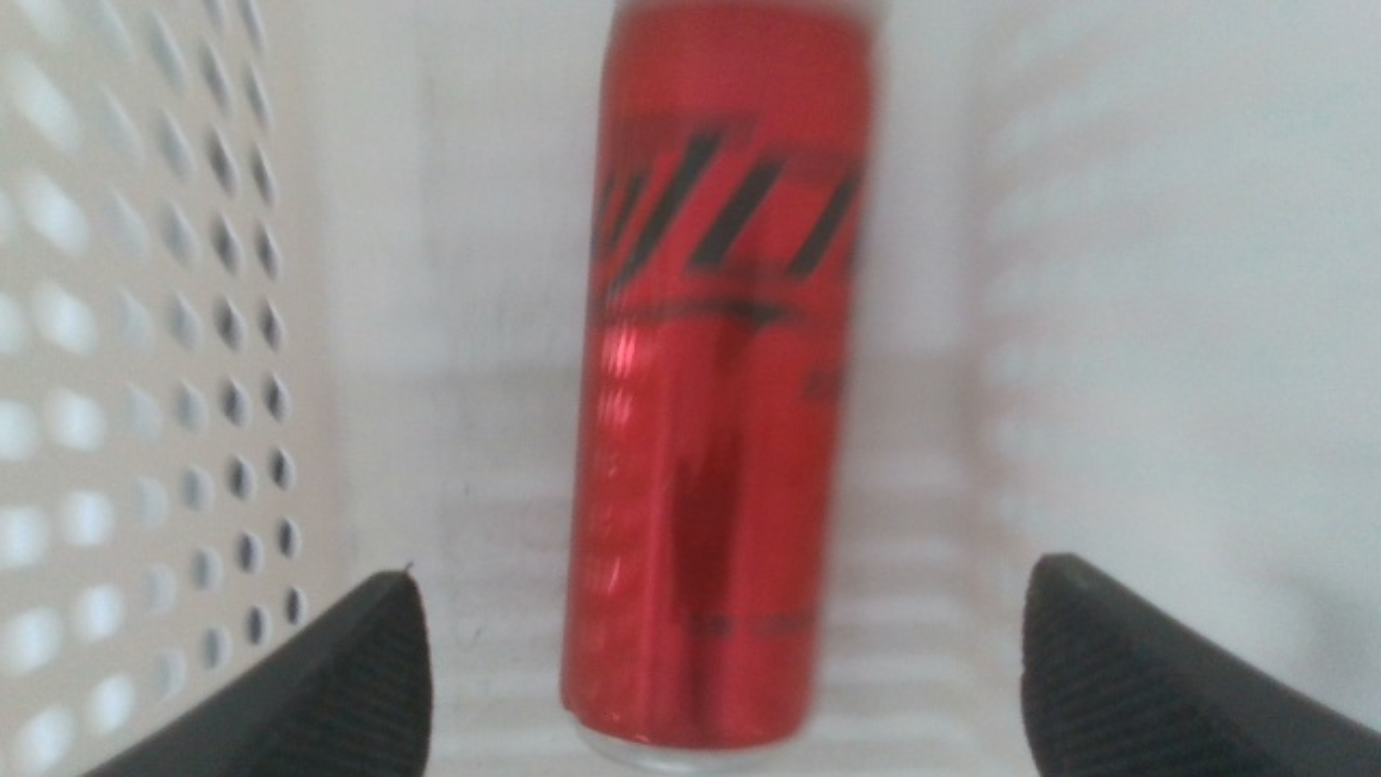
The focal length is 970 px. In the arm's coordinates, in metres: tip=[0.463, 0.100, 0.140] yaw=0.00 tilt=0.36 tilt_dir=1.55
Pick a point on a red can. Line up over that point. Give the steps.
Red can: pixel (713, 411)
Going straight down, the gripper lands at: (718, 538)
Offset right in the image ≈ 0.000 m
Offset up in the image ≈ 0.024 m
Image right, in the arm's axes = (cos(yaw), sin(yaw)) = (cos(0.00), sin(0.00)) = (1.000, 0.000)
Image up, in the arm's axes = (-sin(yaw), cos(yaw)) = (0.000, 1.000)
Move = offset right * image right + offset up * image up = 0.000 * (1.000, 0.000) + 0.024 * (0.000, 1.000) = (0.000, 0.024) m
Goal = tip + move = (0.463, 0.100) + (0.000, 0.024) = (0.463, 0.124) m
Distance to move = sqrt(0.000^2 + 0.024^2) = 0.024 m
Lined up already (within 0.02 m)? 0.024 >= 0.02, so no
